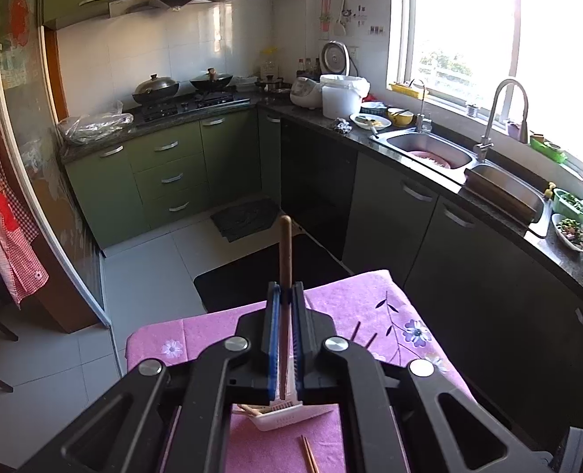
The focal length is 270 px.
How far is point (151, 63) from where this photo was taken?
4.797 feet

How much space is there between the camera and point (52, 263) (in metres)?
0.832

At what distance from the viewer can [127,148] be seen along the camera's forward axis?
1300 mm

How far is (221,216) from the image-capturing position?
1.954 metres

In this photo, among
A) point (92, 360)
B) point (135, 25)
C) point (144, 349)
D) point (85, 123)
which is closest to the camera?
point (144, 349)

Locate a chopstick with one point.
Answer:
(285, 253)

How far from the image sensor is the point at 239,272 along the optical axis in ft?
5.152

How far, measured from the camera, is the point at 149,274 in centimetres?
152.4

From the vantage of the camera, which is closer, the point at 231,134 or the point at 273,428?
the point at 273,428

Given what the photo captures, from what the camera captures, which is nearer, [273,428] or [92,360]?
[273,428]

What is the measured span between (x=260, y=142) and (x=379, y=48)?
101.5 centimetres

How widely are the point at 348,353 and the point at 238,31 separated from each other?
7.708 feet

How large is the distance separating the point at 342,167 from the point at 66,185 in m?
1.538

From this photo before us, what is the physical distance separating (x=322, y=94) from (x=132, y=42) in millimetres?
1390

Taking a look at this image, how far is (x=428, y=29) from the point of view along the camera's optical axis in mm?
1072

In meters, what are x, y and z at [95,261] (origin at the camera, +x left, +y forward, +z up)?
(1.224, 1.382, -0.170)

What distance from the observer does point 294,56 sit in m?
1.757

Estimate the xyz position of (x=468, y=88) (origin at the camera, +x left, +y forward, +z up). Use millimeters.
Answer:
(-962, 1075, 775)
